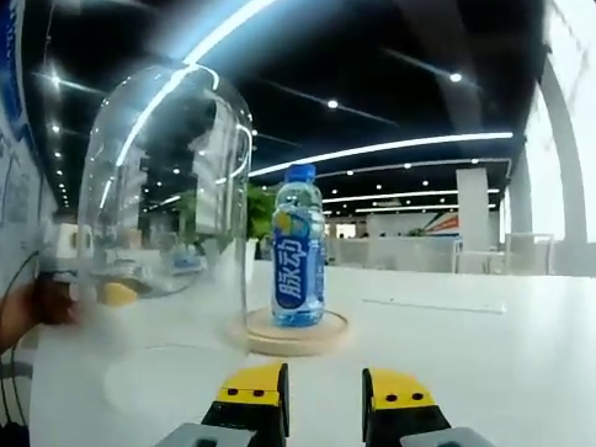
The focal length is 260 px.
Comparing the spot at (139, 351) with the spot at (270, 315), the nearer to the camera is the spot at (139, 351).
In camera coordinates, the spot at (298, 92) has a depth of 3.09 m.
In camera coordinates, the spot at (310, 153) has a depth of 4.66 m.
